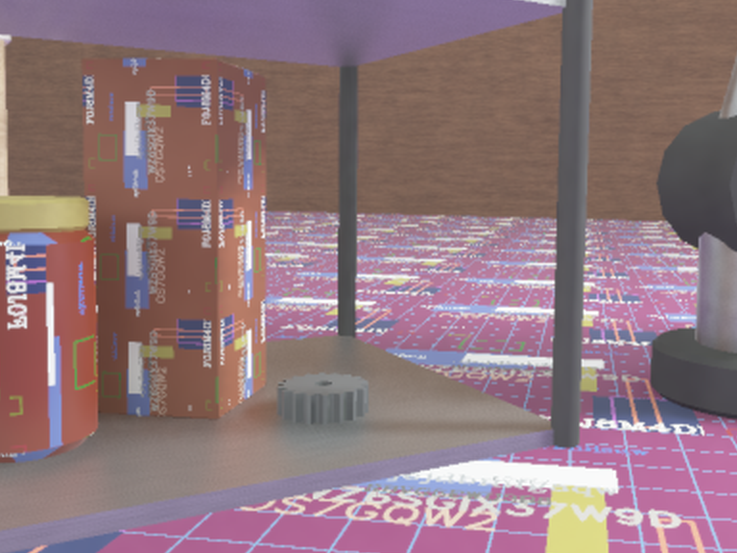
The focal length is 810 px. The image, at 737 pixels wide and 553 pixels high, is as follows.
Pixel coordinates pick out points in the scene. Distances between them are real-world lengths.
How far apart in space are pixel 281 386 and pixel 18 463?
13.1cm

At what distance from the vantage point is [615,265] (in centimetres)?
132.3

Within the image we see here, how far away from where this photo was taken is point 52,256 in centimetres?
38.4

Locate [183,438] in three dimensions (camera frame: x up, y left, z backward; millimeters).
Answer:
(-81, 91, -423)

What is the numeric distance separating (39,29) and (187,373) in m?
0.248

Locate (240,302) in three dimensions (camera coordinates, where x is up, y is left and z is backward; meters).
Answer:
(-0.014, 0.072, -0.478)

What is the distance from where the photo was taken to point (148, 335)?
456 millimetres

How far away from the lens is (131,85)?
17.40 inches

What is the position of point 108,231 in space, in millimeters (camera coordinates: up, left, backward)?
(25, 138, -454)

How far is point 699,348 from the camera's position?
1.659ft

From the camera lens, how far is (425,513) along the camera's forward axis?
34.7 centimetres

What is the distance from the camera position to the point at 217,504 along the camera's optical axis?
0.354 meters

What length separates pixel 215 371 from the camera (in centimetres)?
45.0

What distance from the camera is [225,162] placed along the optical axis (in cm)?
44.7

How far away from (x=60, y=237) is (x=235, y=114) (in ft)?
0.391
